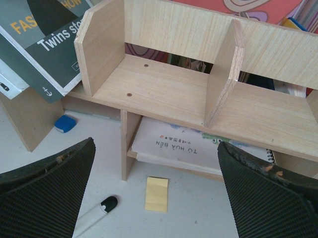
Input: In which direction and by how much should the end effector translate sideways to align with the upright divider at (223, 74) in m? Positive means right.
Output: 0.085
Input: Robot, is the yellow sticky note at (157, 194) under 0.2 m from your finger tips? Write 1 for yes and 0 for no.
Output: 0
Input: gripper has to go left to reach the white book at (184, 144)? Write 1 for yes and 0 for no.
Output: 0
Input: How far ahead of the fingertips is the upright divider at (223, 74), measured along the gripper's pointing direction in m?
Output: 0.127
